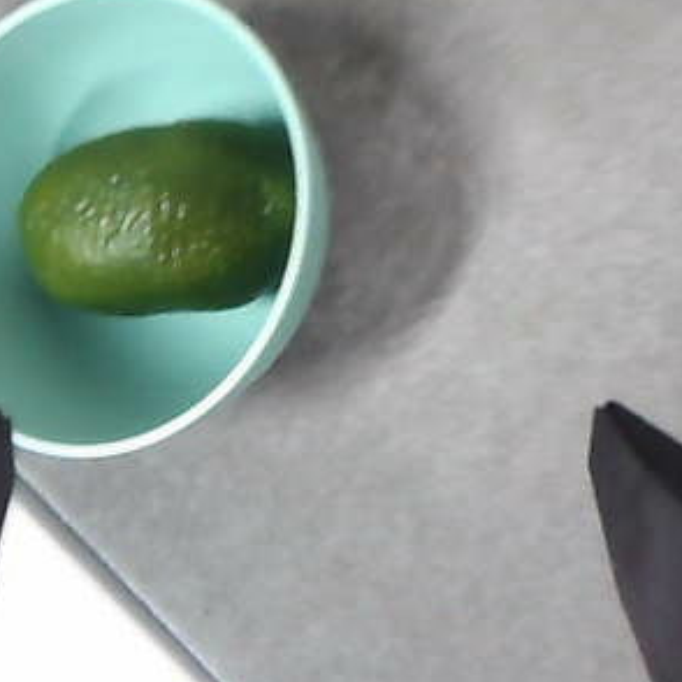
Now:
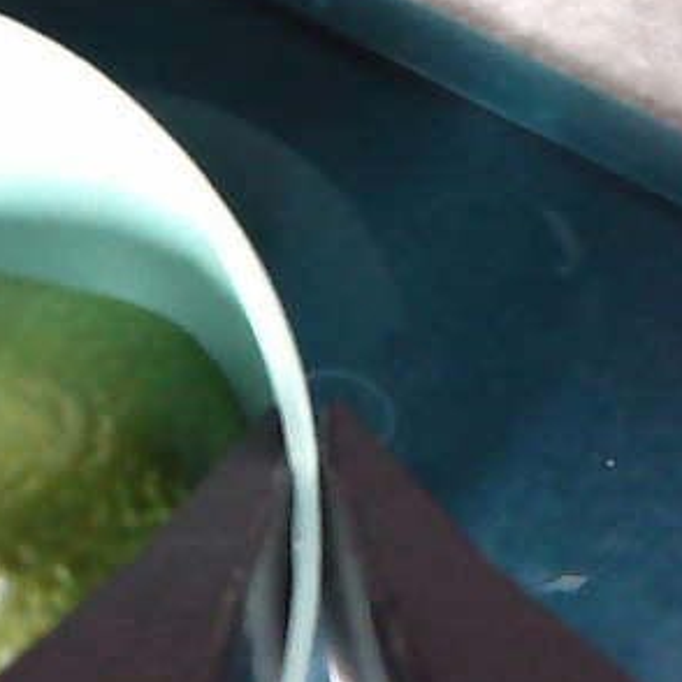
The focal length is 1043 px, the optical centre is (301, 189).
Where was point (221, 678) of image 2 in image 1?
on the gripper
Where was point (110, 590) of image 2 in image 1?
on the gripper
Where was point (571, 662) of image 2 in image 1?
on the gripper
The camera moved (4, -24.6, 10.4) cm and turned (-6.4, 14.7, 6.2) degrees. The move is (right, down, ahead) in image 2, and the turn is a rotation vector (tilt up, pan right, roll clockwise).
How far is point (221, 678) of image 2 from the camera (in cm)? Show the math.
Match in image 1: it moves with the camera, so can't triangulate
Depth ~ 7.8 cm
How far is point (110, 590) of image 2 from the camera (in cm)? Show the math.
Match in image 1: it moves with the camera, so can't triangulate
Depth ~ 8.2 cm
